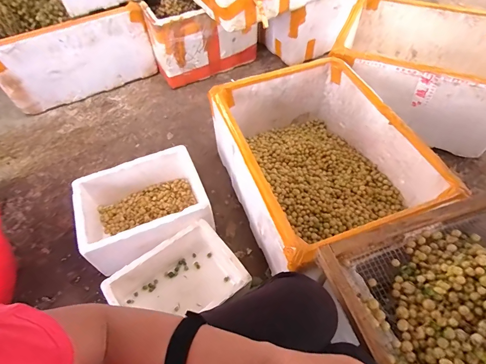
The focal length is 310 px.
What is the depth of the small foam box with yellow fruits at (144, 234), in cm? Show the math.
Opposite edges: (76, 237), (202, 182)
Physical size ≈ 38.6 cm
Apparent size = √((202 − 76)² + (237 − 182)²) = 137 px
Distance from the camera = focal length × physical size / apparent size = 310 × 38.6 / 137 = 87.3 cm
